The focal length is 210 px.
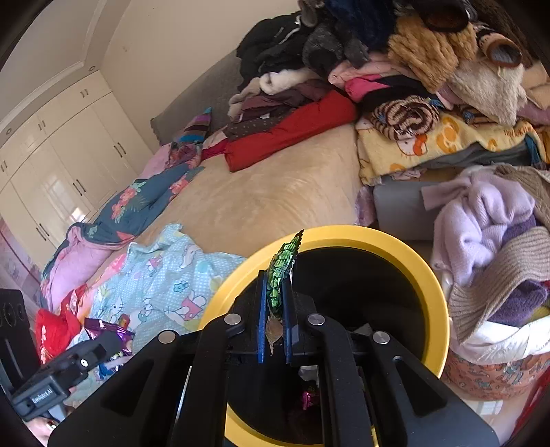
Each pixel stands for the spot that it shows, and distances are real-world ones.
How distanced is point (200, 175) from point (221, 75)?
33.48 inches

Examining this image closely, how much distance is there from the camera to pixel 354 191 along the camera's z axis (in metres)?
0.645

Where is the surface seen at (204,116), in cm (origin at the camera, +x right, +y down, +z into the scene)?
(-54.5, -86.2, 144.7)

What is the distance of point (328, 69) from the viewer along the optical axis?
0.516 meters

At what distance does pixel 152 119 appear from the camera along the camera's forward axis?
1936 mm

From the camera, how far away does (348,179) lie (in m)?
0.602

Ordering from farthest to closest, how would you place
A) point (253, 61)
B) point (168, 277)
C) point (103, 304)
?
1. point (253, 61)
2. point (103, 304)
3. point (168, 277)

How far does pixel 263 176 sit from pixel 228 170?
31.6 cm

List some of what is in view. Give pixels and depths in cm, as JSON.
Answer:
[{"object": "floral quilt", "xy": [138, 203], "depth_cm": 90.3}, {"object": "flat green foil wrapper", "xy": [284, 272], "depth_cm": 11.3}, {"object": "yellow-rimmed black bin", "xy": [426, 275], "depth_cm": 15.5}]

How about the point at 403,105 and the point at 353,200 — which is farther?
the point at 353,200

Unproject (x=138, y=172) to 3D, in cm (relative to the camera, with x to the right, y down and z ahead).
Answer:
(-198.3, -78.7, 256.3)

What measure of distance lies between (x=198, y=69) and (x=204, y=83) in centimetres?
31.4

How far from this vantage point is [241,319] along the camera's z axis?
0.256 feet

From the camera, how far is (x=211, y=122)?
1.519 meters

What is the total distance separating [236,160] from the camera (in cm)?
73.5

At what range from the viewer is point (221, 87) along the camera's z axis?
1.284 m

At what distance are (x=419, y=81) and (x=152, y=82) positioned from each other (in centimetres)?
253.2

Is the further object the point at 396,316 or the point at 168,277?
the point at 168,277
